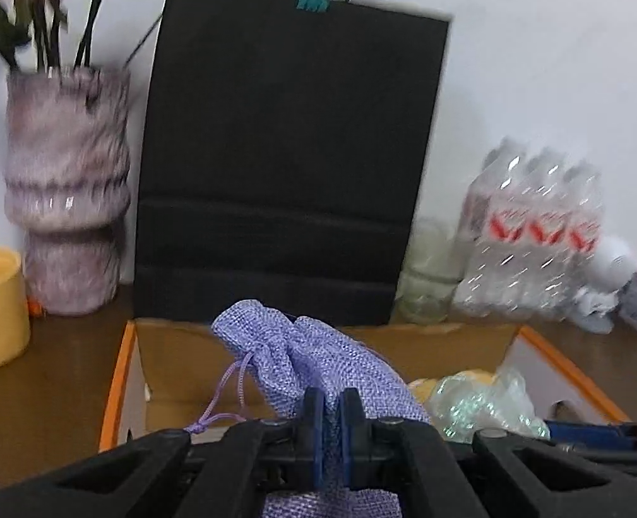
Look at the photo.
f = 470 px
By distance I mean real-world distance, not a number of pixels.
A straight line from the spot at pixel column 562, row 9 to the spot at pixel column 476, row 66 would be 6.1 inches long.
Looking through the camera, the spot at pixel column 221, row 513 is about 2.5 inches away.
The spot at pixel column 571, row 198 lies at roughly 21.5 inches from the camera.
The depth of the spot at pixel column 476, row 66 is 19.9 inches.
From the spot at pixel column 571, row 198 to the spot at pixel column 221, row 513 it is 23.8 inches.
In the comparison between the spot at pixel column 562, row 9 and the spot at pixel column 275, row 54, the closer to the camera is the spot at pixel column 275, row 54.
